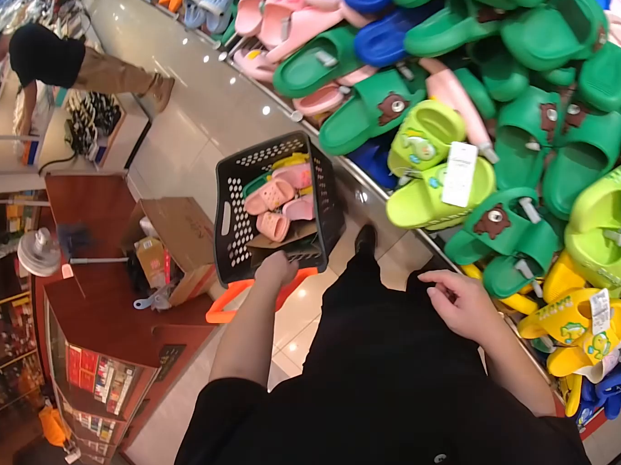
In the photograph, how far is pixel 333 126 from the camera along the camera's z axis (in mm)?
484

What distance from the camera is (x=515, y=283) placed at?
15.16 inches

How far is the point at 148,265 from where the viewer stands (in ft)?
4.257

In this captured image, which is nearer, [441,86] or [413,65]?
[441,86]

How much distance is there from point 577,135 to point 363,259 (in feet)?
3.361

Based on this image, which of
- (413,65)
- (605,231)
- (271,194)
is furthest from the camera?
(271,194)

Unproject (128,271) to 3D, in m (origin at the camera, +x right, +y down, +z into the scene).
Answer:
(-0.954, 0.185, 1.210)

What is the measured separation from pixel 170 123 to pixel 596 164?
2.302 meters

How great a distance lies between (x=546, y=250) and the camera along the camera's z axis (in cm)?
32.8

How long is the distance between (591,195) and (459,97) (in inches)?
9.50

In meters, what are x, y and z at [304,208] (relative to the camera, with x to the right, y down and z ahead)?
(-0.025, -0.094, 1.089)

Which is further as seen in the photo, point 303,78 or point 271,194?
point 271,194

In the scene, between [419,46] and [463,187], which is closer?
[419,46]

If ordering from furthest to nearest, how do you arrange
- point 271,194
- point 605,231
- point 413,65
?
point 271,194, point 413,65, point 605,231

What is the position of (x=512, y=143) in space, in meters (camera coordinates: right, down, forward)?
(0.309, -0.147, 0.336)

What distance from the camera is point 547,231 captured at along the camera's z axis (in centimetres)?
32.2

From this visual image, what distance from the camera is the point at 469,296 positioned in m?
0.318

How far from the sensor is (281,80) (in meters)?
0.453

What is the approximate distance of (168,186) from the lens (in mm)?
1950

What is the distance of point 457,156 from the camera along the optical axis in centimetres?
36.4

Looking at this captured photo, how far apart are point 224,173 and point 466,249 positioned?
88.7 centimetres

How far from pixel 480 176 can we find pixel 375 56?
0.263 metres

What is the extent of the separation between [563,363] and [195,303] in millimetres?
1889
